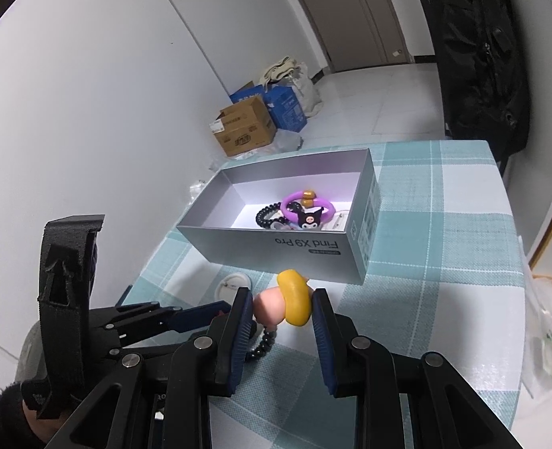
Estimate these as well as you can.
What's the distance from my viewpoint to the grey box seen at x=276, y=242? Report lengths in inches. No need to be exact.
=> The grey box seen at x=276, y=242 sits about 7in away.
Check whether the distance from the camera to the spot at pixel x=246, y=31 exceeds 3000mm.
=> no
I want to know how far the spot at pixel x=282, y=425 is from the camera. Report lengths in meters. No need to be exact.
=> I'd estimate 0.13m.
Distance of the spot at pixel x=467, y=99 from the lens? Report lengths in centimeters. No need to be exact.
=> About 28cm from the camera.
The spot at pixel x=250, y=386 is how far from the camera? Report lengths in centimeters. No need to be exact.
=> Depth: 16cm.
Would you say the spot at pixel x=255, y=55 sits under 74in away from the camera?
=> yes
